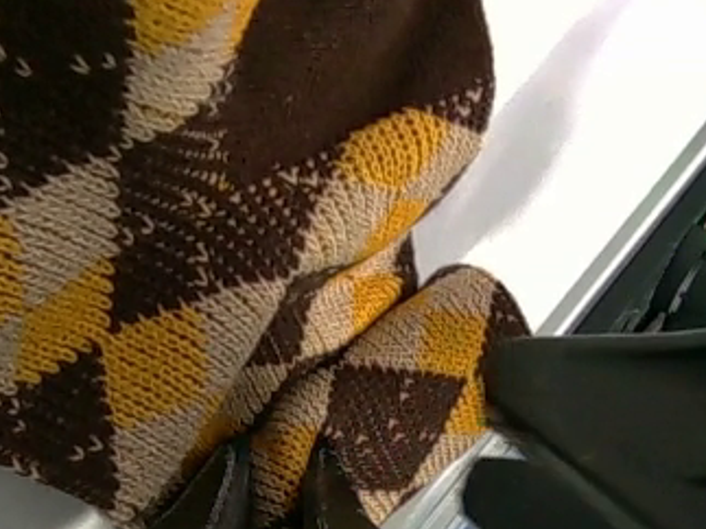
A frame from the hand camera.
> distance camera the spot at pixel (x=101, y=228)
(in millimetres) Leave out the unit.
87
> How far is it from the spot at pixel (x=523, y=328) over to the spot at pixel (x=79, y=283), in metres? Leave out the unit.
0.093
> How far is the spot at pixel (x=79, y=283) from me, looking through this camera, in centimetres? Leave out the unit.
8.9
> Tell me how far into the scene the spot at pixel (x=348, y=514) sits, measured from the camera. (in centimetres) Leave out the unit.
10.5
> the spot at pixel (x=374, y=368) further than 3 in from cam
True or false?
True.
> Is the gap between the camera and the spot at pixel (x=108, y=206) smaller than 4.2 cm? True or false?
False.
